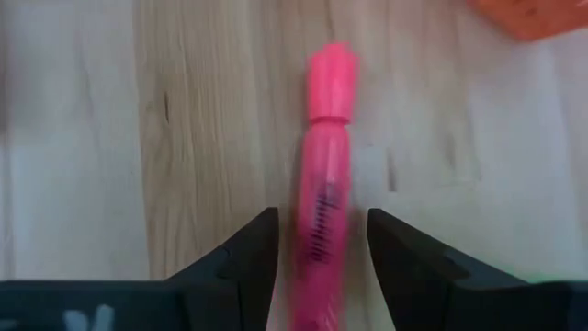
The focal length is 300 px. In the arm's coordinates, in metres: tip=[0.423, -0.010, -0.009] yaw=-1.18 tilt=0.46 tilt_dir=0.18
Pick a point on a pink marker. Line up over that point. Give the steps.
Pink marker: pixel (322, 184)
Going straight down, the gripper lands at: (323, 217)
Error right in the picture ≈ -0.003 m
Error up in the picture ≈ 0.012 m
Picture right, in the arm's axes = (cos(yaw), sin(yaw)) = (cos(-1.18), sin(-1.18)) = (0.381, -0.925)
Picture up, in the arm's axes = (-sin(yaw), cos(yaw)) = (0.925, 0.381)
Move = error right * picture right + error up * picture up = -0.003 * (0.381, -0.925) + 0.012 * (0.925, 0.381) = (0.010, 0.007) m
Goal = tip + move = (0.423, -0.010) + (0.010, 0.007) = (0.433, -0.003) m
Length of the move = sqrt(0.010^2 + 0.007^2) = 0.012 m
Lined up already (within 0.02 m)? 0.012 < 0.02, so yes
